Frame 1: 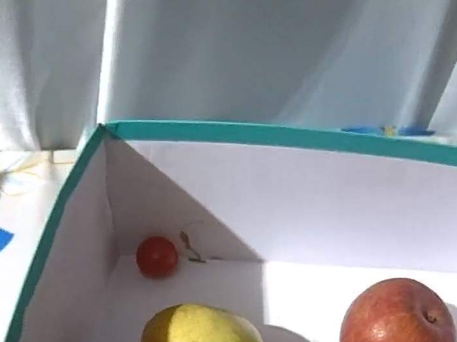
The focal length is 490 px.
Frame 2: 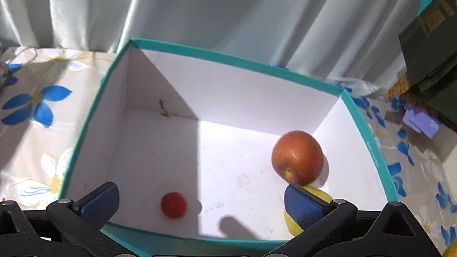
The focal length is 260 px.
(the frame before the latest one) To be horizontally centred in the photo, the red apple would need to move left.
